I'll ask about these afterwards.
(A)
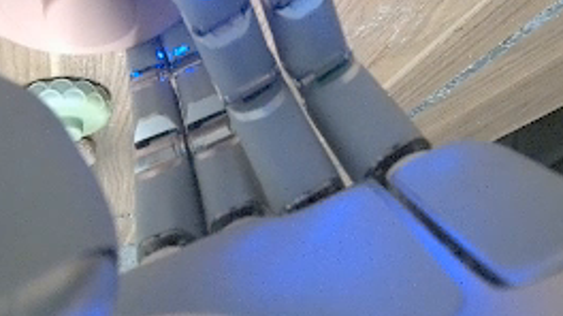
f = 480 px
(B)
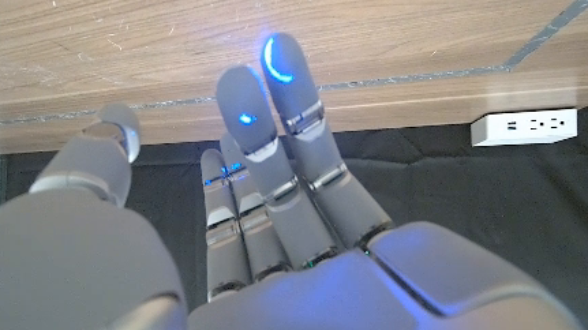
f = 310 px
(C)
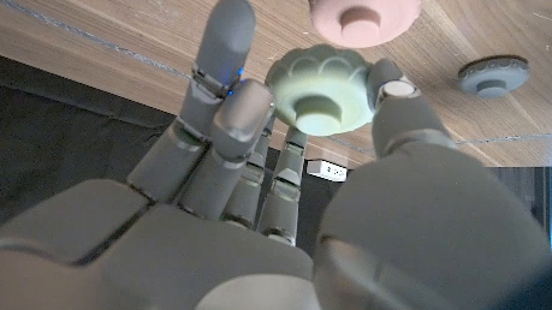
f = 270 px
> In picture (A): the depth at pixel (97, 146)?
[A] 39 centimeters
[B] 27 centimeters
[A] 39 centimeters
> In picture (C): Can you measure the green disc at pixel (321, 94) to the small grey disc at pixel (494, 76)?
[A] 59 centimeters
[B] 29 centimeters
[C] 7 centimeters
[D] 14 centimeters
[B] 29 centimeters
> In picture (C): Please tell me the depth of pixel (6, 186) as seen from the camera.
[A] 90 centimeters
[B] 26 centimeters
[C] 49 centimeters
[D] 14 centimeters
[C] 49 centimeters
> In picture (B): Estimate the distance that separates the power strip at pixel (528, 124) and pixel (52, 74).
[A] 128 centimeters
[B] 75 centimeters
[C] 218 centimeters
[B] 75 centimeters
